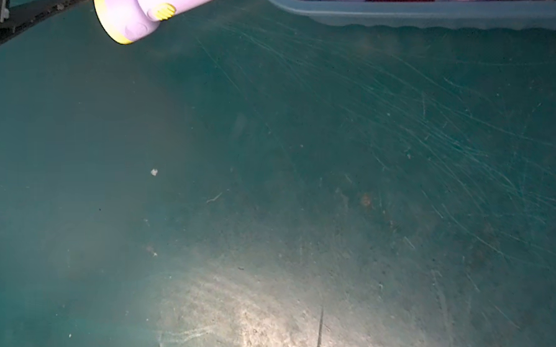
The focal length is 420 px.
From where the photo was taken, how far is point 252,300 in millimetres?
300

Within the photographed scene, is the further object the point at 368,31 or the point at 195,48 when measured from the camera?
the point at 195,48

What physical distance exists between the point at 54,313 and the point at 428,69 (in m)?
0.361

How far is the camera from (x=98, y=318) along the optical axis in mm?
346

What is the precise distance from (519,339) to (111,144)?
0.314m

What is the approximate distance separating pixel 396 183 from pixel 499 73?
0.254ft

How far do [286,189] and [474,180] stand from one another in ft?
0.369

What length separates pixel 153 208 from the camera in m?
0.331

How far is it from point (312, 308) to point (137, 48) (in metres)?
0.237

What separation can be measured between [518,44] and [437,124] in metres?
0.055

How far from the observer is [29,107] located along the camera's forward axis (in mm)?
382

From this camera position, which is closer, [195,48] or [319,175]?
[319,175]

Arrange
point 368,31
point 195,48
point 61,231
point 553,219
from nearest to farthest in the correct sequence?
point 553,219
point 368,31
point 195,48
point 61,231

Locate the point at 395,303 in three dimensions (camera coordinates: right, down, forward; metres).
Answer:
(0.071, 0.077, 0.269)

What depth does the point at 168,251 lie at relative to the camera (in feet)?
1.067

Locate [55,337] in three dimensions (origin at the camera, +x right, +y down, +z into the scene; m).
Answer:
(-0.211, 0.145, 0.362)

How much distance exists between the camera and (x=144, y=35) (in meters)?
0.315

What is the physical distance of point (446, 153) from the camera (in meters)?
0.264

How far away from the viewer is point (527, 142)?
0.252 metres

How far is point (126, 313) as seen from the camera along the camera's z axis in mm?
336

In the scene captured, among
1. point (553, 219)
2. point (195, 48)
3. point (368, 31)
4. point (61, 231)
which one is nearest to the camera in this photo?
point (553, 219)

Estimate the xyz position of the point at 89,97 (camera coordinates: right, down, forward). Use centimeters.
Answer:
(-17.0, -6.3, 35.8)

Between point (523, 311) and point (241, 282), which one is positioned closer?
point (523, 311)
